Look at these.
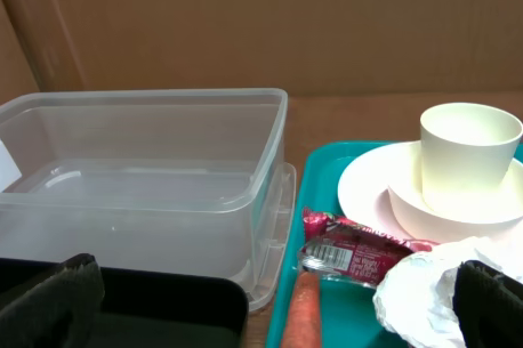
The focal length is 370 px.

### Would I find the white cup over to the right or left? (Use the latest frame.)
right

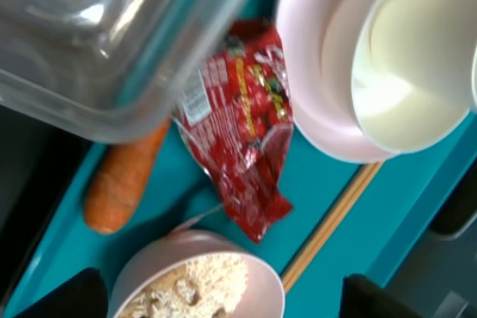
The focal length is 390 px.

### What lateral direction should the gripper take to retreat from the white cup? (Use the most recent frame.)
left

